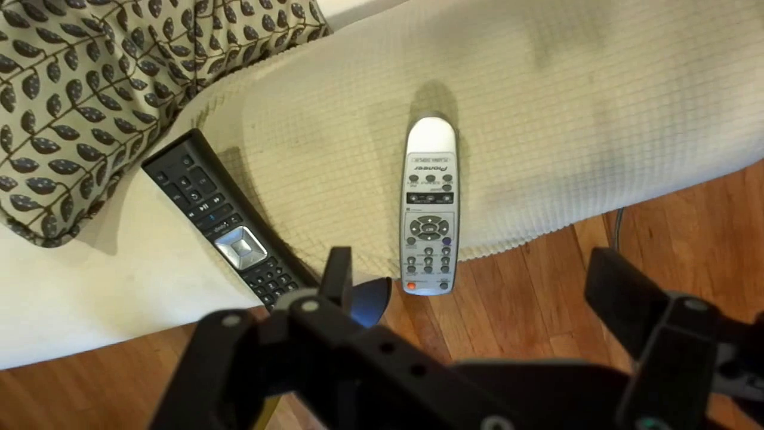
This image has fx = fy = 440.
Q1. The grey remote at [430, 206] — how wide is it in reality?
A1. 4.4 cm

Q2. How distant is the grey remote at [430, 206] from the black remote at [229, 218]?
A2. 15.5 cm

